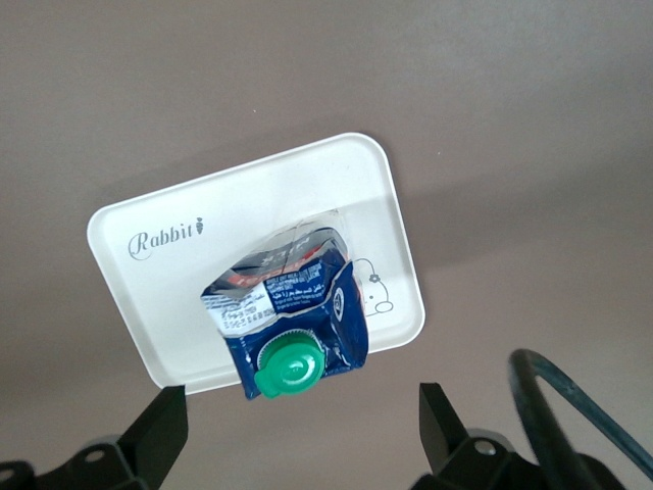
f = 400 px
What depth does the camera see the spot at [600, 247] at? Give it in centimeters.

37.6 cm

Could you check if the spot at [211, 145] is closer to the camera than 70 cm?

yes

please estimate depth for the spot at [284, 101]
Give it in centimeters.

35.7 cm

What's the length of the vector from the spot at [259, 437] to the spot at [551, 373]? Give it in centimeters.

34.0 cm

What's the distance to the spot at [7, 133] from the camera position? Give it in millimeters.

378 mm

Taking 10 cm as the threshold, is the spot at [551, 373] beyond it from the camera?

yes

